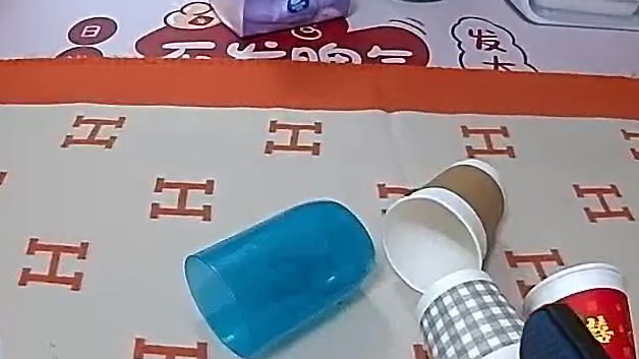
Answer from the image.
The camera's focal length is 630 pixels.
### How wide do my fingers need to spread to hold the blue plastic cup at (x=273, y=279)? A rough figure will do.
~71 mm

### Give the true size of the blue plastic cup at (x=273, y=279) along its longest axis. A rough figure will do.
~114 mm

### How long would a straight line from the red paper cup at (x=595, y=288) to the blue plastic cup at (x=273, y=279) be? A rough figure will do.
~188 mm

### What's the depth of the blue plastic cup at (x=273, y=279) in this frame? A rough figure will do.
~342 mm

